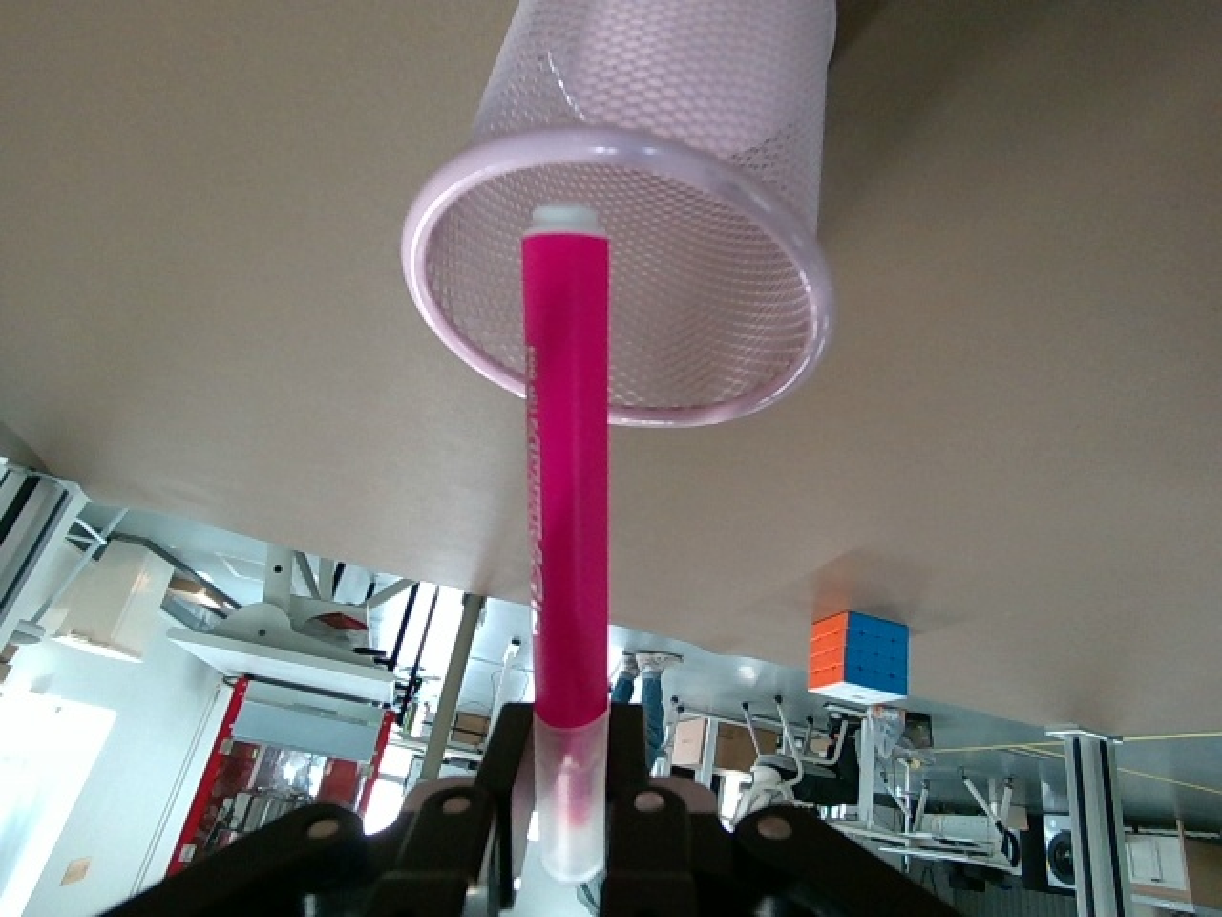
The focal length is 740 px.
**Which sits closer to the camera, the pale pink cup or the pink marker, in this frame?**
the pink marker

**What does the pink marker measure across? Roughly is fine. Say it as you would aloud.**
thirteen millimetres

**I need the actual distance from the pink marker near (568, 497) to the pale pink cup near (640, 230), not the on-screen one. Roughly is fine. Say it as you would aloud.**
ninety-two millimetres

